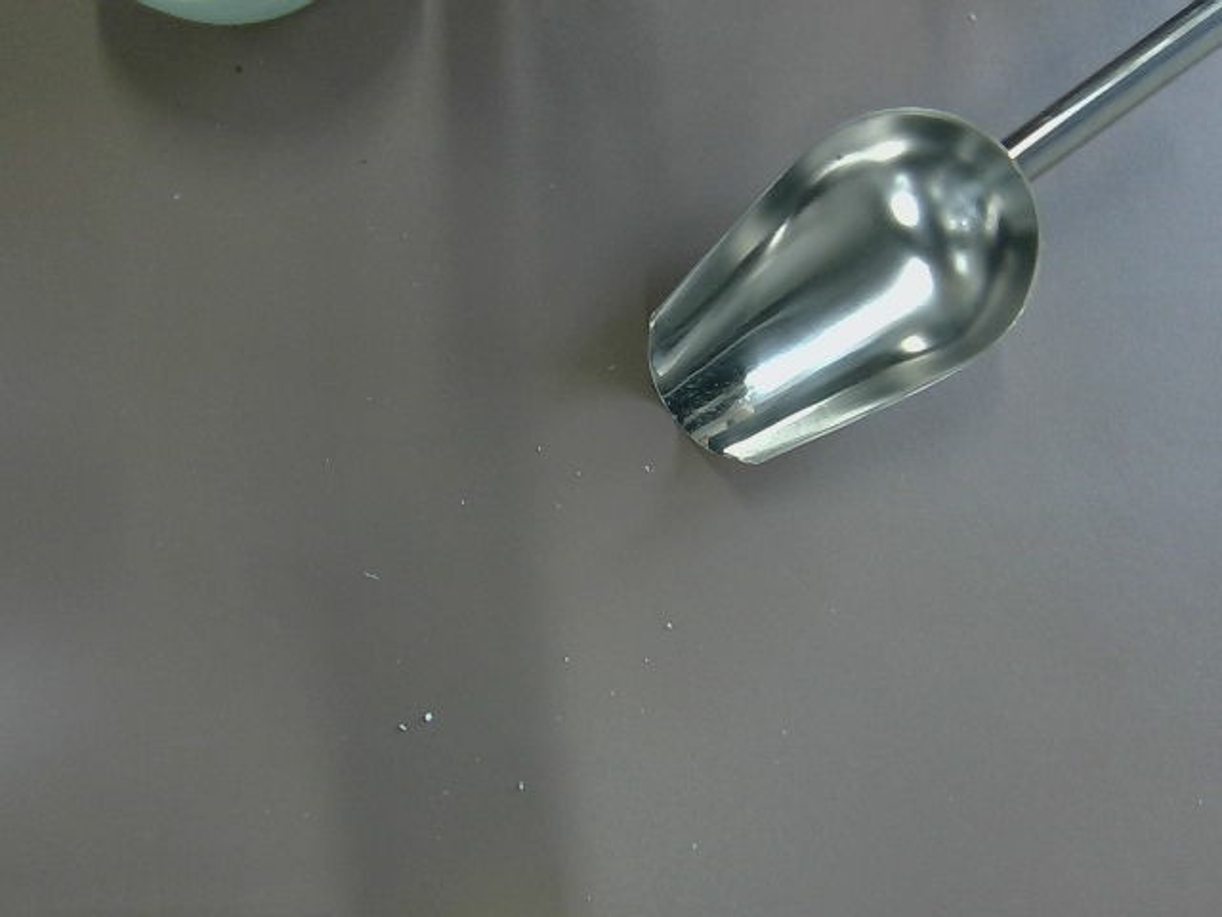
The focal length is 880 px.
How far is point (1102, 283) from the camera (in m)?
0.35
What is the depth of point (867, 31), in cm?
35.5
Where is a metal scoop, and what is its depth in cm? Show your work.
Pixel: (881, 266)
Edges: (872, 115), (1023, 303)
Size in pixels = √((1023 − 872)² + (303 − 115)²) = 241 px
True size ≈ 8.6 cm
Depth = focal length × true size / size in pixels = 880 × 8.6 / 241 = 31.4 cm
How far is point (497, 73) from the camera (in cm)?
35.8
